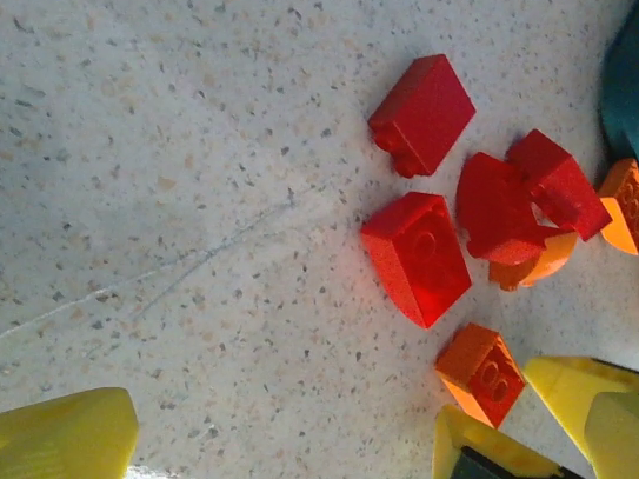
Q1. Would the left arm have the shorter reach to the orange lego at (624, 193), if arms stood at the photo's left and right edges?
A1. no

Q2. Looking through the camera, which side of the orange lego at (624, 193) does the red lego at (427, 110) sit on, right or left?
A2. left

